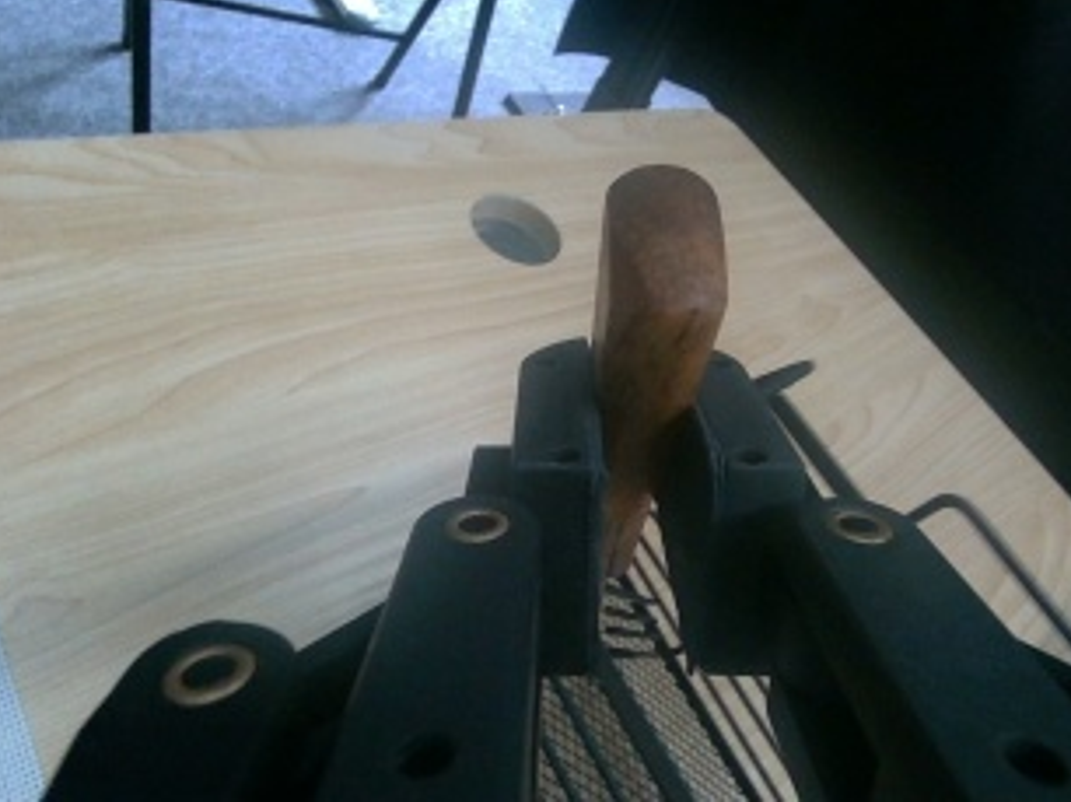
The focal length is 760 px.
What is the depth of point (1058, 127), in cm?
109.5
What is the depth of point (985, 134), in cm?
117.1
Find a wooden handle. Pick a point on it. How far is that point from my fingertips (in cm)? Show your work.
Where the fingertips would meet: pixel (617, 432), depth: about 11.4 cm
Wooden handle: pixel (656, 313), depth: about 7.8 cm
Forward = object depth - fingertip depth = 7.8 - 11.4 = -3.6 cm
Right of the fingertips: about 0.1 cm
Down from the fingertips: about -1.5 cm
Straight-line distance = sqrt(forward^2 + right^2 + down^2) = sqrt((-3.6)^2 + 0.1^2 + (-1.5)^2) = 3.9 cm
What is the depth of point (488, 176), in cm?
40.8
